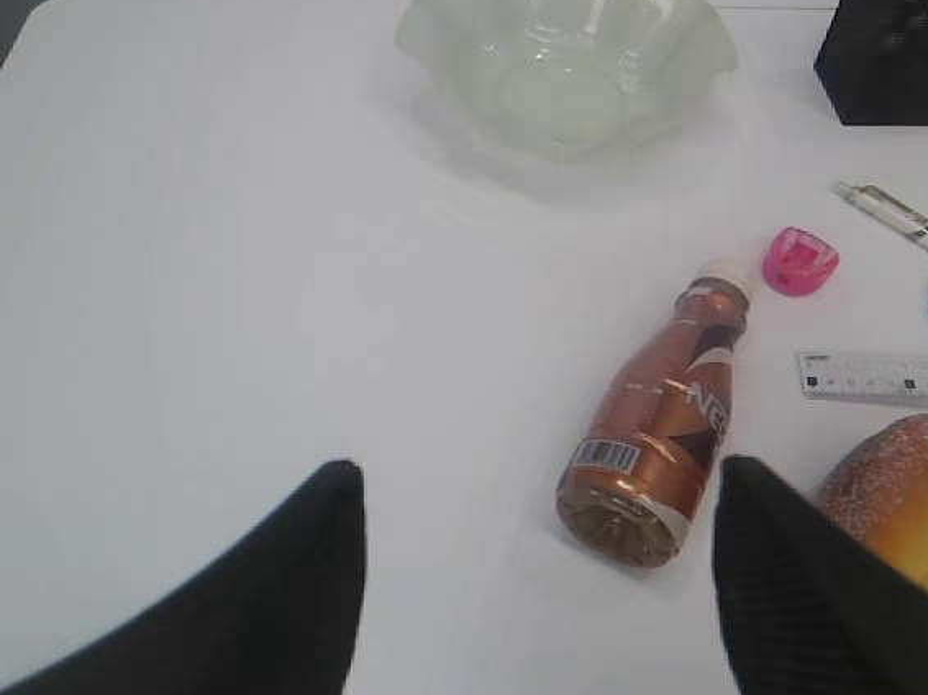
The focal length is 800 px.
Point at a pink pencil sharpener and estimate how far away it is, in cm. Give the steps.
Pixel: (799, 264)
Edges: (769, 249), (827, 278)
Size in pixels = sqrt((827 - 769)^2 + (278 - 249)^2) = 65 px
Real size ≈ 3.6 cm
Depth = focal length * real size / size in pixels = 800 * 3.6 / 65 = 44.3 cm
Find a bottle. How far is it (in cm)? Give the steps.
Pixel: (632, 486)
Edges: (612, 384), (726, 432)
Size in pixels = sqrt((726 - 612)^2 + (432 - 384)^2) = 124 px
Real size ≈ 5.4 cm
Depth = focal length * real size / size in pixels = 800 * 5.4 / 124 = 34.8 cm
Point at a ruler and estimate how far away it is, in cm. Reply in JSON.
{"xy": [832, 376], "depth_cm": 43.2}
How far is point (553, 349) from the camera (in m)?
0.432
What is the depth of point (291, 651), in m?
0.088
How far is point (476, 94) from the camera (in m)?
0.555
